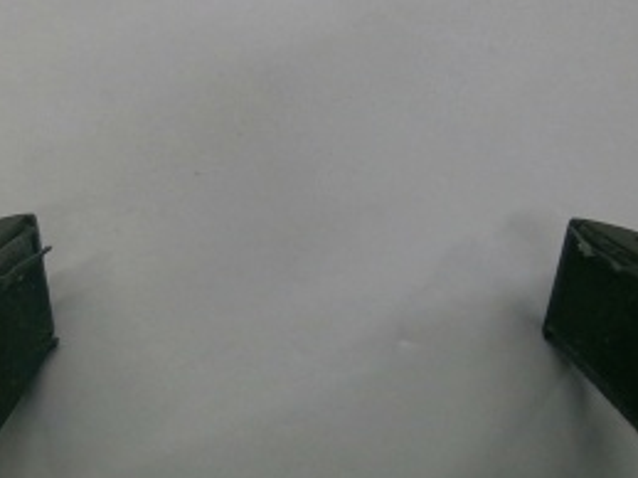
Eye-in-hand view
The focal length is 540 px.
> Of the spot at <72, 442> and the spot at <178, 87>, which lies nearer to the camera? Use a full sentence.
In this photo, of the spot at <72, 442> and the spot at <178, 87>, the one closer to the camera is the spot at <72, 442>.
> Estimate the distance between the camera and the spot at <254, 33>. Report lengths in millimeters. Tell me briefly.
The spot at <254, 33> sits 126 mm from the camera.
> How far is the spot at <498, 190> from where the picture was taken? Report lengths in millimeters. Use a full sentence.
The distance from the camera to the spot at <498, 190> is 114 mm.
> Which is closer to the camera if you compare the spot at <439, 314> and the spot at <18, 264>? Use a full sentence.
For the spot at <439, 314> versus the spot at <18, 264>, closer to the camera is the spot at <18, 264>.
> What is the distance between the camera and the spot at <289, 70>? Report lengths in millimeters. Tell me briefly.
The spot at <289, 70> sits 122 mm from the camera.
